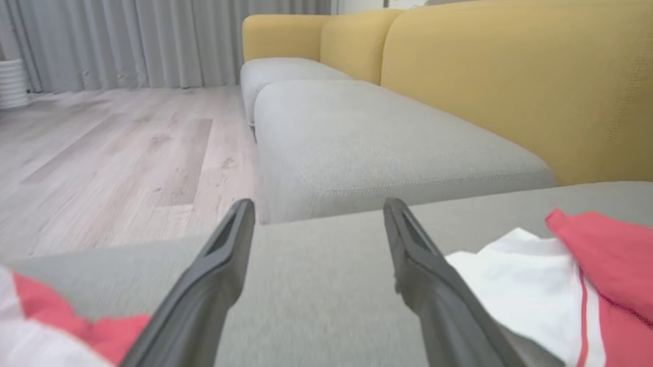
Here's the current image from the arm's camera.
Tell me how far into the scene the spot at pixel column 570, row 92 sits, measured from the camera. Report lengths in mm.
roughly 684 millimeters
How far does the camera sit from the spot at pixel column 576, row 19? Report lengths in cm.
roughly 68.0 centimeters
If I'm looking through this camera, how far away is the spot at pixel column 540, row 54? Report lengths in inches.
roughly 29.6 inches
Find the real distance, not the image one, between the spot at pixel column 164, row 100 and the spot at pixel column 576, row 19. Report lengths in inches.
roughly 108.7 inches
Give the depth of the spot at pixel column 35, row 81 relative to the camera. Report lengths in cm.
roughly 288.3 centimeters
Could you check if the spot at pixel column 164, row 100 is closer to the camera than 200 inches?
yes
